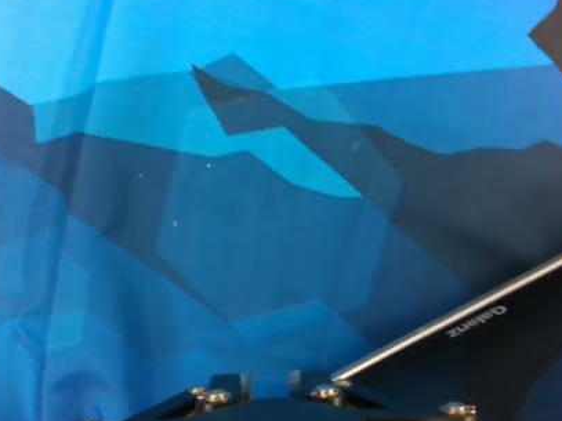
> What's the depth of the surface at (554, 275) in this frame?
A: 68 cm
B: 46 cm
B: 46 cm
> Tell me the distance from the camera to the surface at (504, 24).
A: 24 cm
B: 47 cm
B: 47 cm
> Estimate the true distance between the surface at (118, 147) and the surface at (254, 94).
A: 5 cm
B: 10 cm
B: 10 cm
